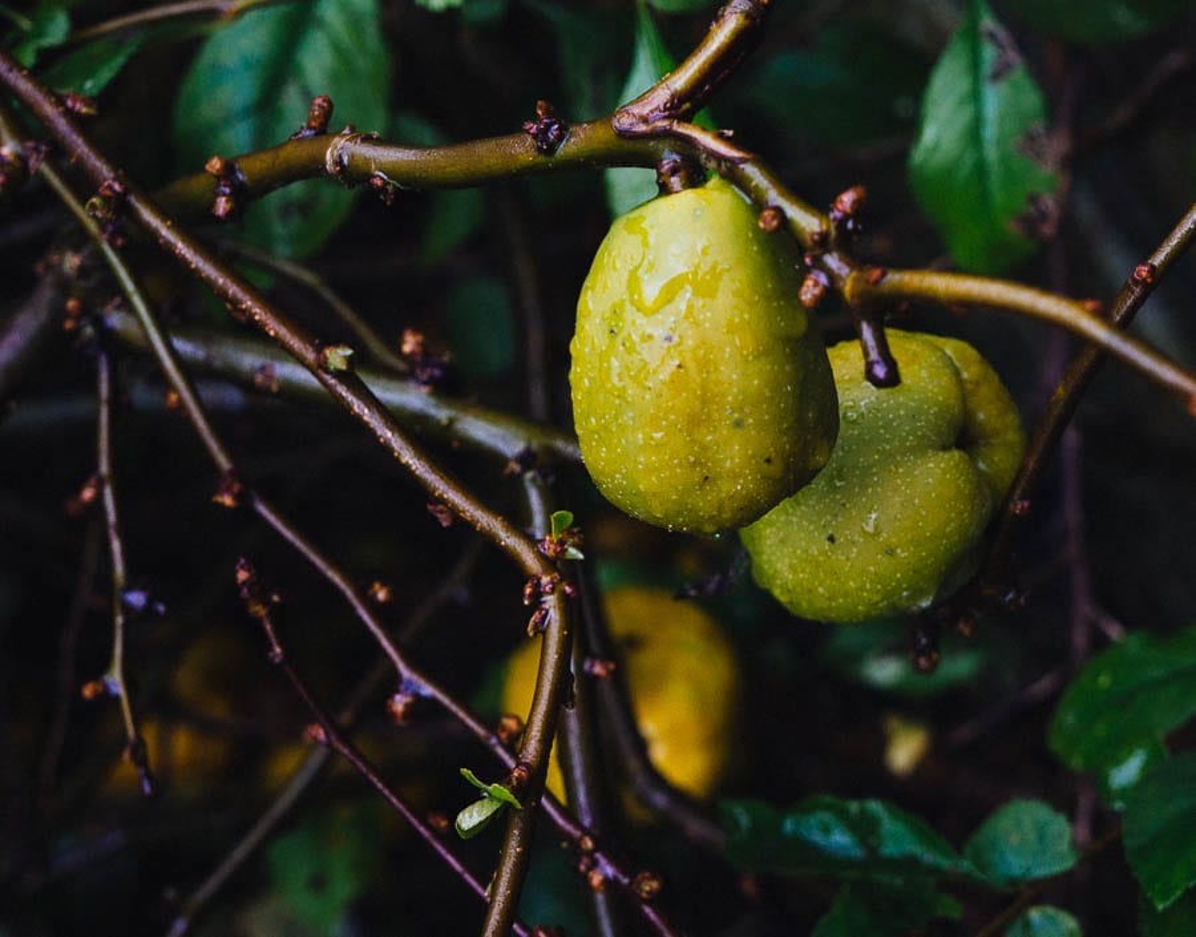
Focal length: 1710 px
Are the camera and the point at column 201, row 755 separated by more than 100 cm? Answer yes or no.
no
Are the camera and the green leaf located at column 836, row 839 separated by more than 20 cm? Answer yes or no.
yes
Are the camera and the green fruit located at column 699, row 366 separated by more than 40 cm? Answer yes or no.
no
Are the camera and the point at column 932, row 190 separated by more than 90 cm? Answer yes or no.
no
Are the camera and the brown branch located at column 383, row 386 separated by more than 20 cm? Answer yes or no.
yes
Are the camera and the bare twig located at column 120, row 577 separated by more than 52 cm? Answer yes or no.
no
